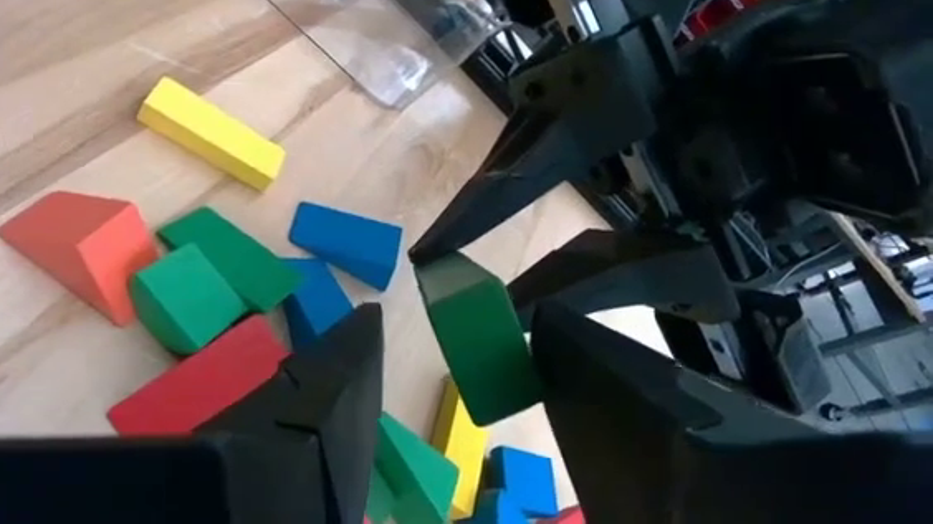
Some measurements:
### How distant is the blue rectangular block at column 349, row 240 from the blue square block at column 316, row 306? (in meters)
0.054 m.

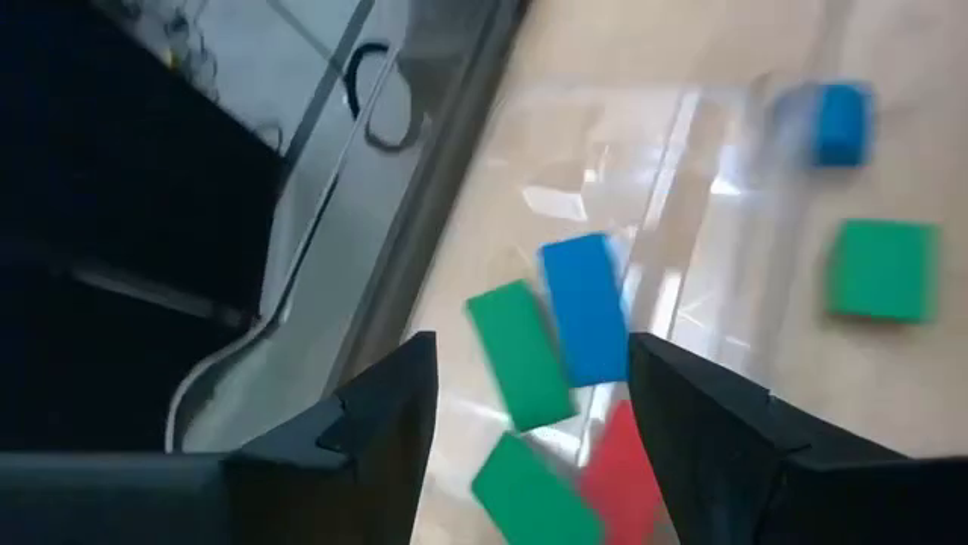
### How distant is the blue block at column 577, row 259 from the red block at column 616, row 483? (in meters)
0.093 m.

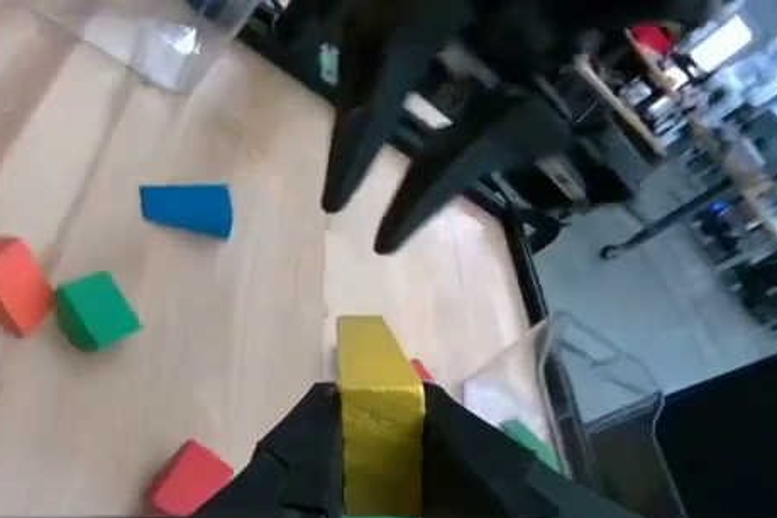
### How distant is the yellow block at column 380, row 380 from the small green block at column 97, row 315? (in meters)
0.227 m.

